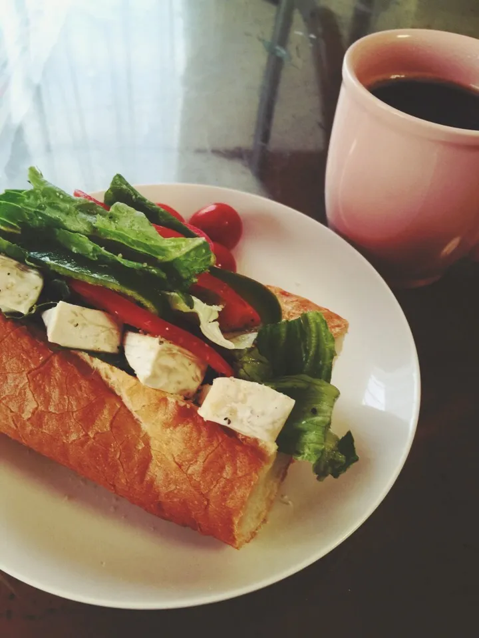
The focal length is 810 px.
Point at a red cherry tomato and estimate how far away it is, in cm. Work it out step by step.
Position in the image: (219, 224)
Opposite edges: (197, 211), (241, 235)
Size in pixels = √((241 − 197)² + (235 − 211)²) = 50 px
Real size ≈ 2.7 cm
Distance = focal length × real size / size in pixels = 810 × 2.7 / 50 = 43.7 cm
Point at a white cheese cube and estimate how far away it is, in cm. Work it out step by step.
Position in the image: (247, 407)
Opposite edges: (205, 397), (287, 417)
Size in pixels = √((287 − 205)² + (417 − 397)²) = 84 px
Real size ≈ 3.3 cm
Distance = focal length × real size / size in pixels = 810 × 3.3 / 84 = 31.8 cm
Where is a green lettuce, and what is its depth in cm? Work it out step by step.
Position in the image: (304, 383)
Opposite edges: (279, 323), (334, 476)
Size in pixels = √((334 − 279)² + (476 − 323)²) = 163 px
Real size ≈ 7.1 cm
Distance = focal length × real size / size in pixels = 810 × 7.1 / 163 = 35.3 cm
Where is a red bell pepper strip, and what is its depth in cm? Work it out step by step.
Position in the image: (148, 323)
Opposite edges: (68, 280), (232, 371)
Size in pixels = √((232 − 68)² + (371 − 280)²) = 188 px
Real size ≈ 7.9 cm
Distance = focal length × real size / size in pixels = 810 × 7.9 / 188 = 34.0 cm
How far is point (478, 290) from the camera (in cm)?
43.2
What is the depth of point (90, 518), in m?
0.34
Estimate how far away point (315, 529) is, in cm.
32.9
